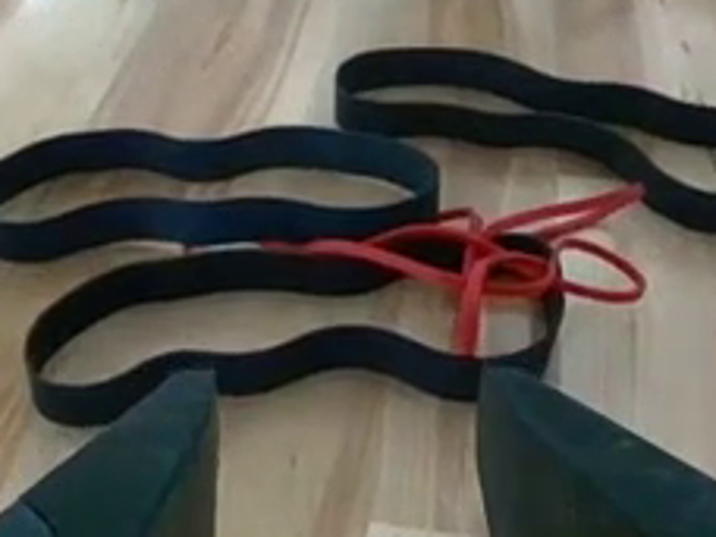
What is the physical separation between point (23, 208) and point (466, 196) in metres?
0.141

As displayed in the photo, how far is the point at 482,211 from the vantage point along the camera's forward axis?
324 mm

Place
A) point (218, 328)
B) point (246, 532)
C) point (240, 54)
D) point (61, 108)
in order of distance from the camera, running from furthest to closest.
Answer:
point (240, 54)
point (61, 108)
point (218, 328)
point (246, 532)

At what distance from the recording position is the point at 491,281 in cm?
28.4

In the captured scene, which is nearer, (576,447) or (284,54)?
(576,447)

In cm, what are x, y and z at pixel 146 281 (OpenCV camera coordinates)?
(-6.0, 0.3, 28.3)

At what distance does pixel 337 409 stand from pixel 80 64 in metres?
0.199

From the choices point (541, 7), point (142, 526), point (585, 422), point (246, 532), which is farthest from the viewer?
point (541, 7)

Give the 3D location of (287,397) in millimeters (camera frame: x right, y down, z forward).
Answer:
(-19, 33, 264)

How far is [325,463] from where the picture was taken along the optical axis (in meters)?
0.249

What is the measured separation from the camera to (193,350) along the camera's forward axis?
0.902 ft

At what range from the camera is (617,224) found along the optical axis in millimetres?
323

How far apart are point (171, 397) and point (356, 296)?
19.6 centimetres

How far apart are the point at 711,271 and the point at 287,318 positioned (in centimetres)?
12.5

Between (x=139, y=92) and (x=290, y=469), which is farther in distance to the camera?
(x=139, y=92)

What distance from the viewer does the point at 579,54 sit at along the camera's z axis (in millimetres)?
400

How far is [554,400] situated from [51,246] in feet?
0.746

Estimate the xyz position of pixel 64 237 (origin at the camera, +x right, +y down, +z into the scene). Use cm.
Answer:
(-8.8, -0.9, 29.8)

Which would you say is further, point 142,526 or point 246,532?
point 246,532

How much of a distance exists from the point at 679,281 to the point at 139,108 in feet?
0.634

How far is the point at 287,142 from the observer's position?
33.2cm

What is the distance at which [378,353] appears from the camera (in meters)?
0.267

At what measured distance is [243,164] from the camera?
1.086ft
